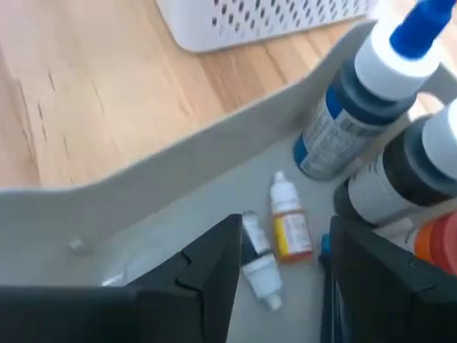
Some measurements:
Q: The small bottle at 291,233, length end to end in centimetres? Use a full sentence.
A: The estimate for the length of the small bottle at 291,233 is 5.1 cm.
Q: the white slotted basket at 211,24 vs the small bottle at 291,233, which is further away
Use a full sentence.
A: Measured from the camera, the farther of the white slotted basket at 211,24 and the small bottle at 291,233 is the white slotted basket.
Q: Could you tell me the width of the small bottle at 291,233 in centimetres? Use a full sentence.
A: For the small bottle at 291,233, the width is 1.6 cm.
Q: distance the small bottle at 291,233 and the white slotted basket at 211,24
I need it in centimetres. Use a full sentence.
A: The white slotted basket at 211,24 lies at a distance from the small bottle at 291,233 of about 13.5 cm.
